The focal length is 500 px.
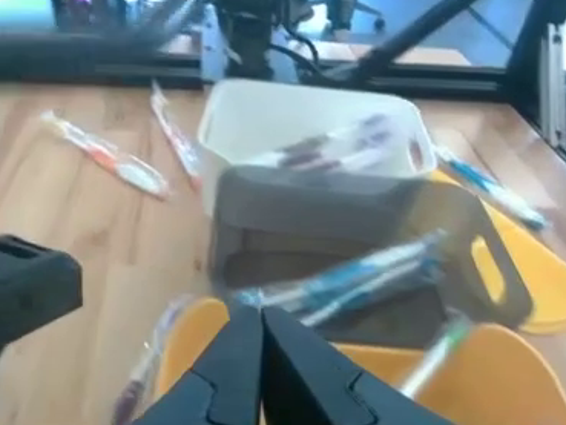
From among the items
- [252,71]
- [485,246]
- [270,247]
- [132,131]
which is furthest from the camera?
[252,71]

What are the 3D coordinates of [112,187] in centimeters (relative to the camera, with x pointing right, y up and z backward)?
(-16.8, 2.4, -47.6)

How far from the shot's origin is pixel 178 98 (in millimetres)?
636

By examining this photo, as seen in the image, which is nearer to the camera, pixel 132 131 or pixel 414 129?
pixel 414 129

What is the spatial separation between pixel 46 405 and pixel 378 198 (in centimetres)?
29.0

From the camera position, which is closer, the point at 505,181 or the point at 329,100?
the point at 329,100

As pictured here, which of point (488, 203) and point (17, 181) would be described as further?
point (488, 203)

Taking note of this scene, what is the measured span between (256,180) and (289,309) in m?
0.111

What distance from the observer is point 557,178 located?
0.587 metres

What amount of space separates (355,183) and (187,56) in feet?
1.288

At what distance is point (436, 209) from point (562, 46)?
1.296ft

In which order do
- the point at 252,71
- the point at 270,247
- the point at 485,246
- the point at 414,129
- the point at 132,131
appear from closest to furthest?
1. the point at 485,246
2. the point at 270,247
3. the point at 414,129
4. the point at 132,131
5. the point at 252,71

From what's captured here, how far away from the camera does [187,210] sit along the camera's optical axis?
464 mm

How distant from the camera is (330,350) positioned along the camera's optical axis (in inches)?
3.22

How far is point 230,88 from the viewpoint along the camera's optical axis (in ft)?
1.630

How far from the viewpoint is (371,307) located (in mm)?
395

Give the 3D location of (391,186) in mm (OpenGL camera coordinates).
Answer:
(85, 20, -410)

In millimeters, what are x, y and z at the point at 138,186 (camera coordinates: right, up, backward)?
(-144, 26, -482)

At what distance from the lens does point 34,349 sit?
12.71 inches

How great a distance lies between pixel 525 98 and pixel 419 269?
1.373 feet

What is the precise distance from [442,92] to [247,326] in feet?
2.242

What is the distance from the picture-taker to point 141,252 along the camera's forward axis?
413mm

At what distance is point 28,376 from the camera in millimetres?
307
